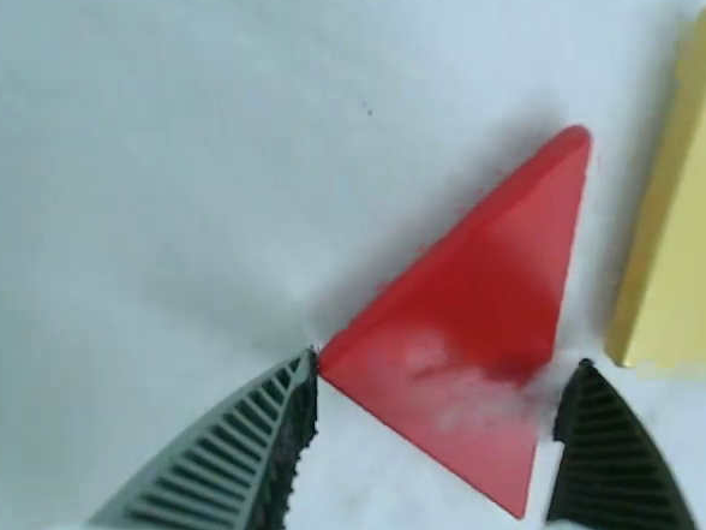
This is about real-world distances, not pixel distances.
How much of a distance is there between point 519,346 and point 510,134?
45mm

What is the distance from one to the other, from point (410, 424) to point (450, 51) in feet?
0.250

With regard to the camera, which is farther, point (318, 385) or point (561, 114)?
point (318, 385)

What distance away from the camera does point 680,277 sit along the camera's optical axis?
101mm

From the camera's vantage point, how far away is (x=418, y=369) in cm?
11.5

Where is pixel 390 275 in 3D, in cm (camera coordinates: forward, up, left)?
(10.8, -0.2, -0.7)

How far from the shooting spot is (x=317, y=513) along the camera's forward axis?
0.466ft

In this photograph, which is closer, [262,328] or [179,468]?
[179,468]

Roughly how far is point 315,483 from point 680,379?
0.087 metres

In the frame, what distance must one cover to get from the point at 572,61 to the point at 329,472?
10.3 centimetres

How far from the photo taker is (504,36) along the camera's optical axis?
0.088 m

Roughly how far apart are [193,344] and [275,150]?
4.7 centimetres

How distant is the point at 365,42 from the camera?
3.46 inches

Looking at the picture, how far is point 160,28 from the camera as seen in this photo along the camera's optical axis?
0.283 feet

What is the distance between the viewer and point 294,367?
0.112m

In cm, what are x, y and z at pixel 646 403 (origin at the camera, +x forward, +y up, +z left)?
(12.3, -3.0, -6.5)

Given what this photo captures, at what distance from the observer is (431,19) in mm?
87

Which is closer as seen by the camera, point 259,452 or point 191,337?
point 259,452

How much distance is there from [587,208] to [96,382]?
0.354ft

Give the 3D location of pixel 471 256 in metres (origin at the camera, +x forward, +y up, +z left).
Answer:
(0.104, 0.002, -0.022)

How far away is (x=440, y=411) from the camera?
4.72 inches
